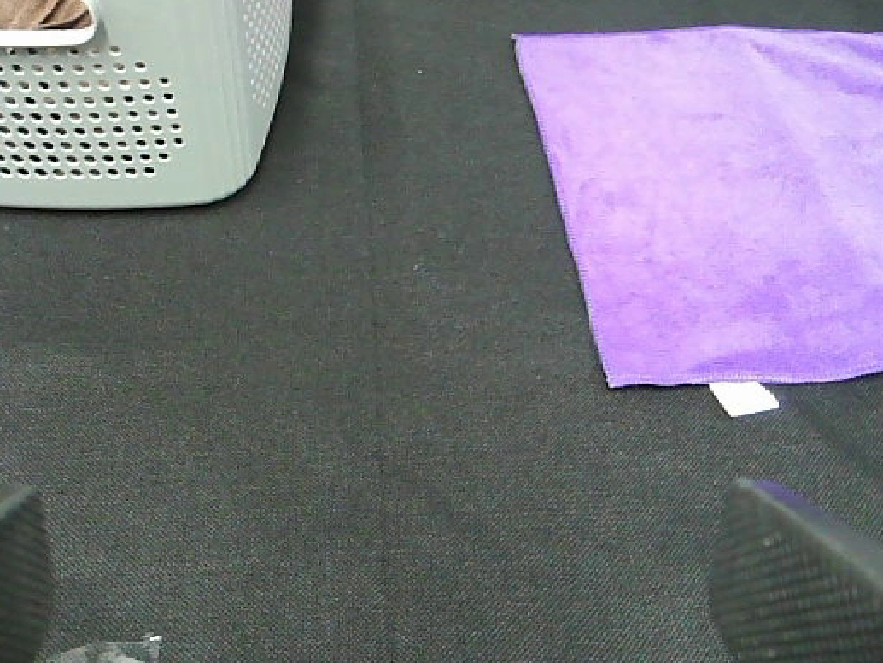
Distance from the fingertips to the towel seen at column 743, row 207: 390mm.
